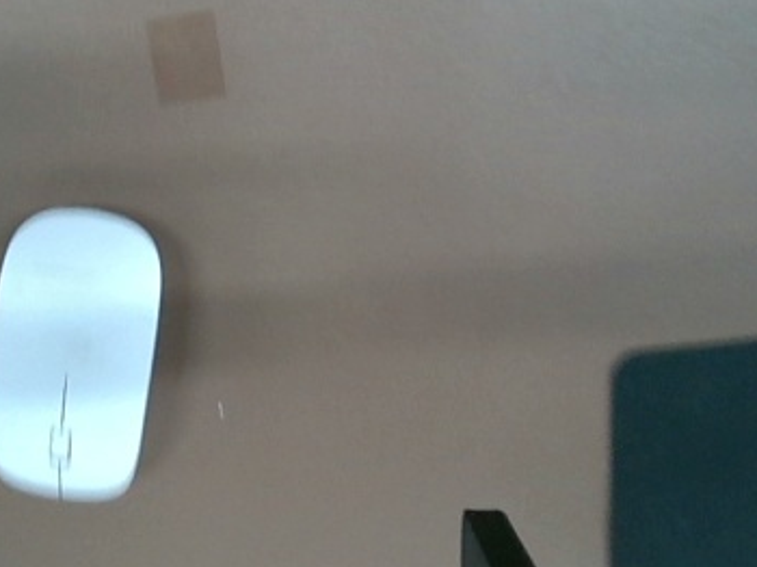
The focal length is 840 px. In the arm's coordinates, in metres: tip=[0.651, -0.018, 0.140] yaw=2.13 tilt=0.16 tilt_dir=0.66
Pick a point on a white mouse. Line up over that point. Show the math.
White mouse: pixel (78, 295)
Going straight down, the gripper lands at: (235, 275)
Offset right in the image ≈ -0.056 m
Offset up in the image ≈ 0.000 m
Image right, in the arm's axes = (cos(yaw), sin(yaw)) = (cos(2.13), sin(2.13)) = (-0.531, 0.848)
Image up, in the arm's axes = (-sin(yaw), cos(yaw)) = (-0.848, -0.531)
Move = offset right × image right + offset up × image up = -0.056 × (-0.531, 0.848) + 0.000 × (-0.848, -0.531) = (0.030, -0.047) m
New position = tip + move = (0.651, -0.018) + (0.030, -0.047) = (0.681, -0.065) m
Length of the move = √(0.030² + (-0.047)²) = 0.056 m
Lined up already (within 0.02 m)? 0.056 ≥ 0.02, so no
